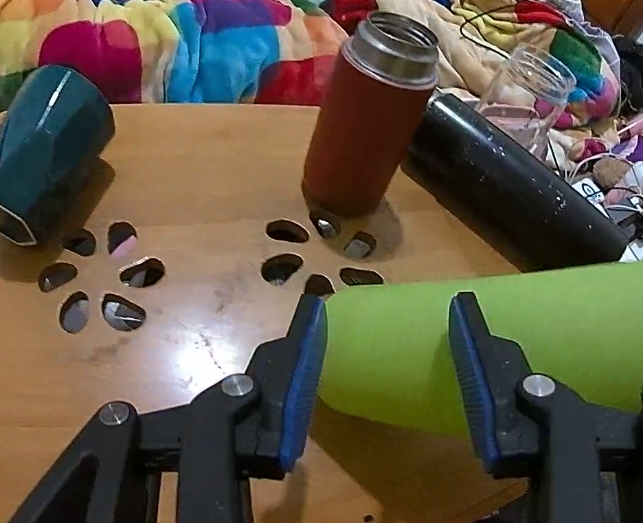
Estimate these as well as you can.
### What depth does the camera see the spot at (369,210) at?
11.6 in

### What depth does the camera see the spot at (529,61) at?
11.5 in

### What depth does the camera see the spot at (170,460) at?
3.0 in

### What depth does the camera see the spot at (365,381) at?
6.0 in

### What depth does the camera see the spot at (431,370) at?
5.2 in

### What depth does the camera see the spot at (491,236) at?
12.4 in

